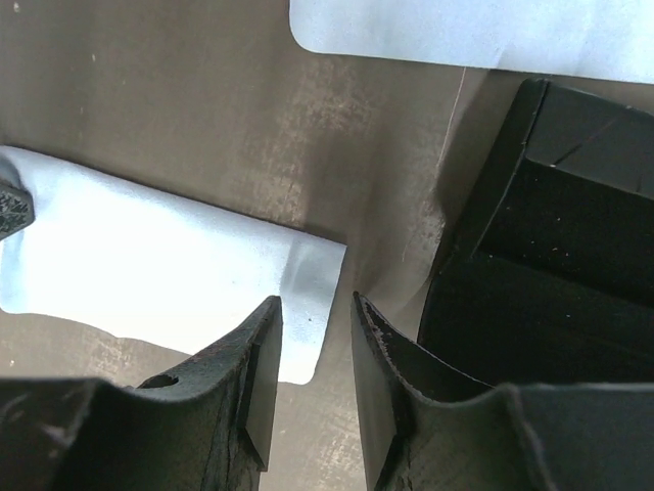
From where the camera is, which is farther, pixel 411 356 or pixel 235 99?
pixel 235 99

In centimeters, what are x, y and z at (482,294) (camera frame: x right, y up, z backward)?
(5.5, -1.6, -14.0)

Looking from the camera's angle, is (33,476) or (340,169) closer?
(33,476)

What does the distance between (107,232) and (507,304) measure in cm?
15.5

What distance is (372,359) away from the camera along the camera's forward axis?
3.61 inches

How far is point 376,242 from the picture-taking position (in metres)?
0.146

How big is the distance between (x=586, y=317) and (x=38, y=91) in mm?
210

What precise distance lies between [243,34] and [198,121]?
0.106 feet

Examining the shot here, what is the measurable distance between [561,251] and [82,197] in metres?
0.178

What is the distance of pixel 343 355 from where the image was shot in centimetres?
16.6

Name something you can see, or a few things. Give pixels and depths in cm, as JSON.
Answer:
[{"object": "open black case", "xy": [552, 247], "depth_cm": 13.6}]

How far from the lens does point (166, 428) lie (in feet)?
0.148

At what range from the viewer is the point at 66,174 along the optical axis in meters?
0.152

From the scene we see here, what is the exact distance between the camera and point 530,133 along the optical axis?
0.327ft

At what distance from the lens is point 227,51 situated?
0.128 metres

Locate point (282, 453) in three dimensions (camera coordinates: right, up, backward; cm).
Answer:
(-2.1, -9.9, -19.3)

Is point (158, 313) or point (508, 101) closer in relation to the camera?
point (508, 101)

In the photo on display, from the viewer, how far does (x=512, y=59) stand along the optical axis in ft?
0.387
